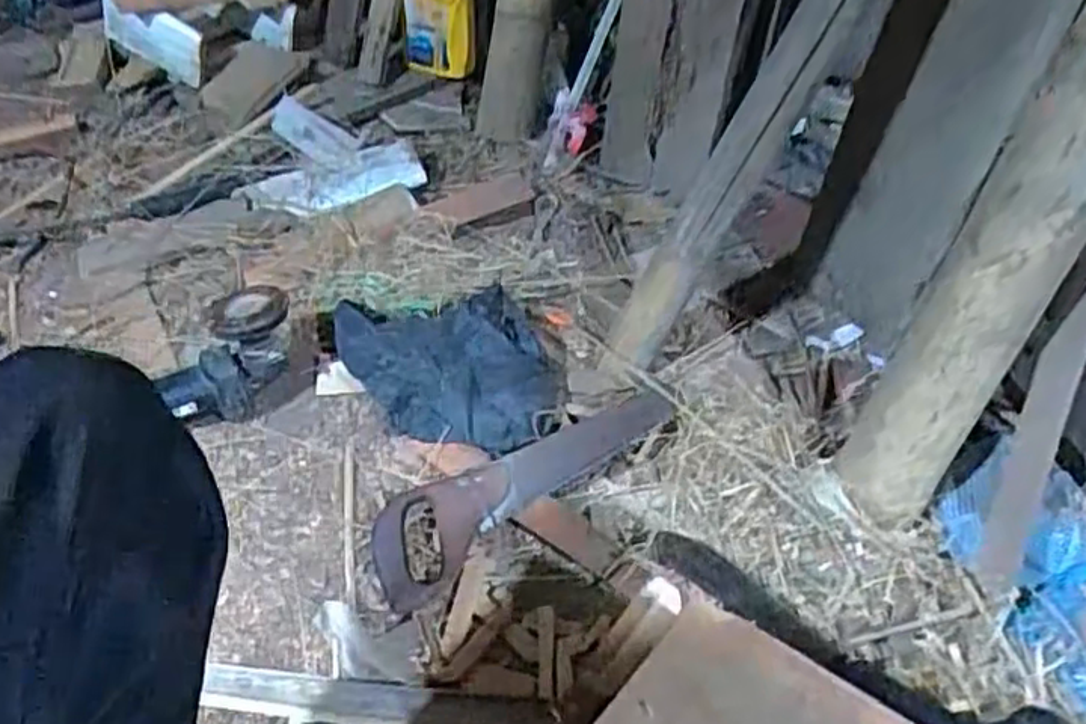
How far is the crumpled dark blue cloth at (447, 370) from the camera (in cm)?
99.6
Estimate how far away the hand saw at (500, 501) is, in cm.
92.5
